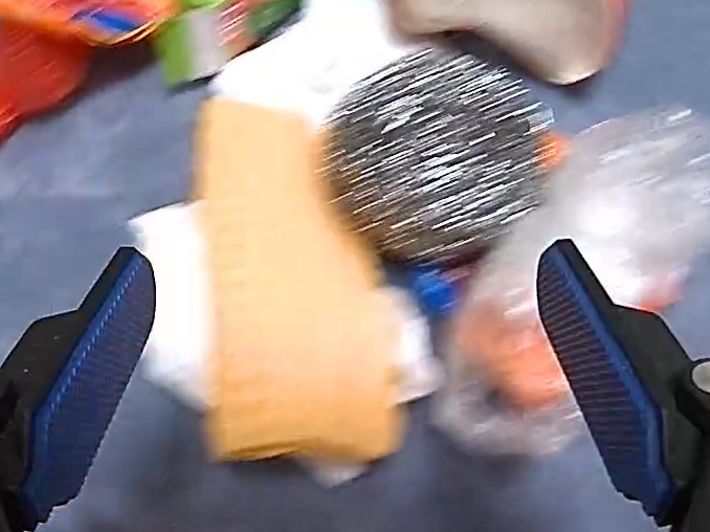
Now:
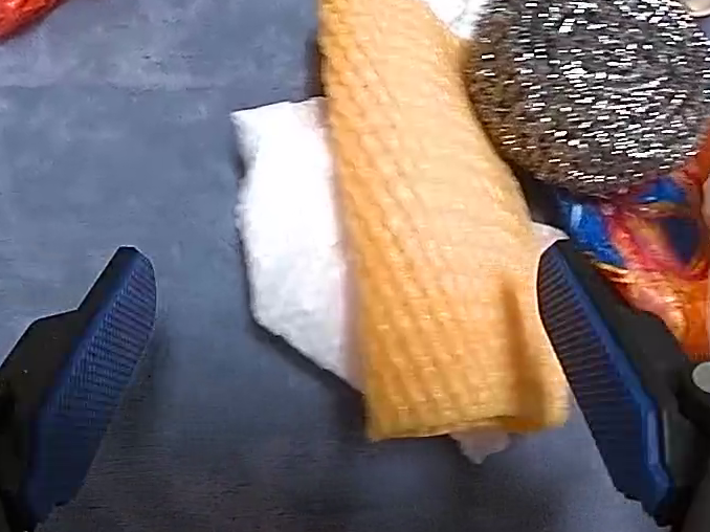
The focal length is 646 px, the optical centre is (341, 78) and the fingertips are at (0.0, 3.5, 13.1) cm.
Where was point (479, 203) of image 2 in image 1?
[319, 275]
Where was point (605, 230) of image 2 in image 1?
[448, 290]
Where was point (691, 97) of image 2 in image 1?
[511, 169]
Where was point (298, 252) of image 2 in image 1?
[185, 321]
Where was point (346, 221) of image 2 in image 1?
[214, 296]
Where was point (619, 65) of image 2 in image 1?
[444, 148]
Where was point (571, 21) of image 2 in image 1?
[402, 115]
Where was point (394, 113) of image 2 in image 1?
[251, 209]
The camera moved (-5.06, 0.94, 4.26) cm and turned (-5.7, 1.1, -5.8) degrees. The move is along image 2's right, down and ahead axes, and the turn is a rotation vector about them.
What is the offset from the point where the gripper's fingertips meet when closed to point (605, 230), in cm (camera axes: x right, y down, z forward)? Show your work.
In image 1: (448, 290)
Lens distortion: too large to triangulate
Depth ~ 17.8 cm
Right of the camera ~ 7.9 cm
Down from the camera ~ 4.6 cm
From the fingertips = (right, down, depth) - fingertips = (7.9, 4.6, 17.8) - (0.0, 3.5, 13.1) = (7.9, 1.1, 4.7) cm
Between the fingers? no
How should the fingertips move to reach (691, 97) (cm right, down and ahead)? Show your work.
In image 1: (511, 169)
Lens distortion: too large to triangulate
Depth ~ 16.6 cm
Right of the camera ~ 10.0 cm
Down from the camera ~ 0.6 cm
From the fingertips = (right, down, depth) - fingertips = (10.0, 0.6, 16.6) - (0.0, 3.5, 13.1) = (10.0, -2.9, 3.5) cm
Between the fingers? no
